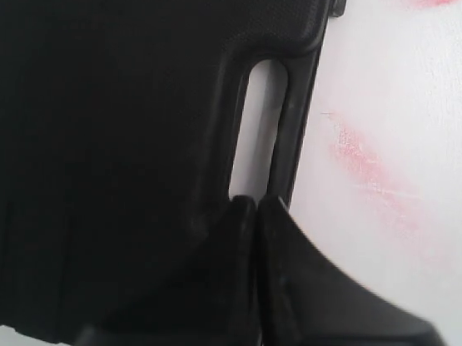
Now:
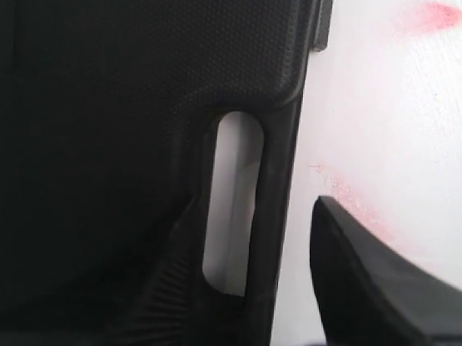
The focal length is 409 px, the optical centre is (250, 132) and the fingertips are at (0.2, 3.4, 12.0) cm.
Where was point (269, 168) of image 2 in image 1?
[290, 104]
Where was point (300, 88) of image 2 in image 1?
[319, 40]
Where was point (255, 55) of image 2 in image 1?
[287, 8]
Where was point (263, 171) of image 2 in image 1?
[285, 107]
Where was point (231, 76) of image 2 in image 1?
[267, 24]
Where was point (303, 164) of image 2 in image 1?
[317, 111]
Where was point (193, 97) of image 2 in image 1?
[236, 39]
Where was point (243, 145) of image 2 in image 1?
[269, 90]
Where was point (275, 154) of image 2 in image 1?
[296, 92]
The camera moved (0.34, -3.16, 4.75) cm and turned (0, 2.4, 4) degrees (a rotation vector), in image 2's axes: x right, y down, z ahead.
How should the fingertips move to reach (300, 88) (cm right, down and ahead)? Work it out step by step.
In image 1: (319, 40)
Lens distortion: small
Corrected for the turn = (319, 40) rotated by (0, -2.4, -4) degrees = (295, 37)
Parallax in y = 37 - 88 = -51 px
Pixels from centre = 37 - 132 = -95 px
Depth = (focal length * move down - pixels from centre * move ahead) / parallax = (409 * (-3.16) - (-95) * 4.75) / (-51) = (-1292.44 - (-451.25)) / (-51) = -841.19 / (-51) = 16.5 cm
Right of the camera = (x - centre x) * depth / focal length = (300 - 250) * 16.5 / 409 = 2.0 cm
Down from the camera = (y - centre y) * depth / focal length = (88 - 132) * 16.5 / 409 = -1.8 cm
From the fingertips = (right, down, depth) - fingertips = (2.0, -1.8, 16.5) - (0.2, 3.4, 12.0) = (1.8, -5.2, 4.5) cm
Would the fingertips close on that exact spot? no
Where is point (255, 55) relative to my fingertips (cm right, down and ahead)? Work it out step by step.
In image 1: (287, 8)
Lens distortion: small
Corrected for the turn = (287, 8) rotated by (0, -2.4, -4) degrees = (261, 7)
Parallax in y = 7 - 55 = -48 px
Pixels from centre = 7 - 132 = -125 px
Depth = (focal length * move down - pixels from centre * move ahead) / parallax = (409 * (-3.16) - (-125) * 4.75) / (-48) = (-1292.44 - (-593.75)) / (-48) = -698.69 / (-48) = 14.6 cm
Right of the camera = (x - centre x) * depth / focal length = (255 - 250) * 14.6 / 409 = 0.2 cm
Down from the camera = (y - centre y) * depth / focal length = (55 - 132) * 14.6 / 409 = -2.7 cm
From the fingertips = (right, down, depth) - fingertips = (0.2, -2.7, 14.6) - (0.2, 3.4, 12.0) = (0.0, -6.1, 2.6) cm
Would the fingertips close on that exact spot? no
